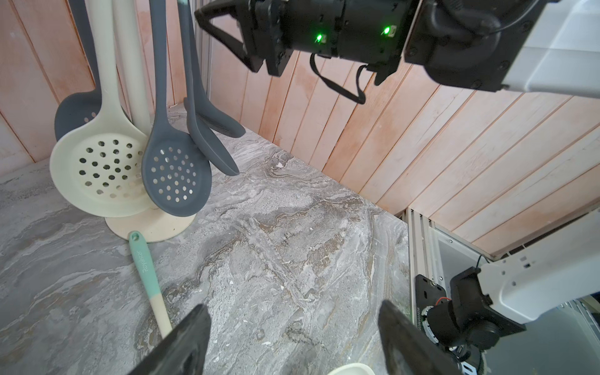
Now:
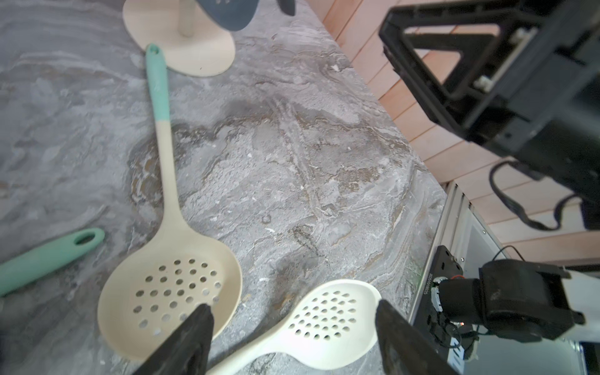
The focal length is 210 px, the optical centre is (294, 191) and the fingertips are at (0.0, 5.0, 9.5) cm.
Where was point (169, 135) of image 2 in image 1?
[162, 302]
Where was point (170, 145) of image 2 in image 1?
[164, 311]
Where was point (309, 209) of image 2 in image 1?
[294, 304]
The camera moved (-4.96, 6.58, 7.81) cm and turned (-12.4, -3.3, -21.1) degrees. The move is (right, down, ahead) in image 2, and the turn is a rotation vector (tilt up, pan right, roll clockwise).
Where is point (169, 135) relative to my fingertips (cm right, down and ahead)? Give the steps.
In image 1: (162, 302)
Lens distortion: small, but non-square pixels can throw off triangulation
Depth ~ 22.5 cm
Right of the camera ~ -13.3 cm
Down from the camera ~ -5.6 cm
Offset = (right, down, depth) - fingertips = (-13.3, -5.6, 22.5) - (0.0, 5.0, 9.5) = (-13.3, -10.6, 13.0) cm
Between the fingers? no
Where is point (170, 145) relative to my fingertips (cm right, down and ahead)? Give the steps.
In image 1: (164, 311)
Lens distortion: small, but non-square pixels can throw off triangulation
Depth ~ 22.2 cm
Right of the camera ~ -13.1 cm
Down from the camera ~ -4.6 cm
Offset = (right, down, depth) - fingertips = (-13.1, -4.6, 22.2) - (0.0, 5.0, 9.5) = (-13.1, -9.6, 12.7) cm
Between the fingers? no
